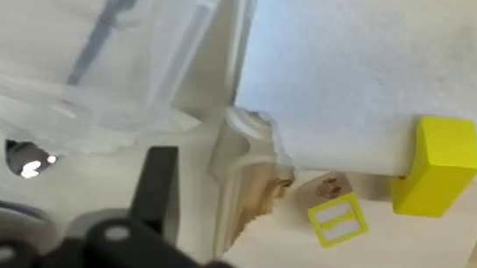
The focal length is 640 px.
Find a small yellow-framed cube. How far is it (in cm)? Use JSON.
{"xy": [338, 219], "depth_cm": 41.7}
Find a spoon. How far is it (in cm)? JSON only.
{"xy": [104, 15], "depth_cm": 34.1}
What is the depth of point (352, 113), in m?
0.346
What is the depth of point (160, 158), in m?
0.146
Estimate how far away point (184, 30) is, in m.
0.224
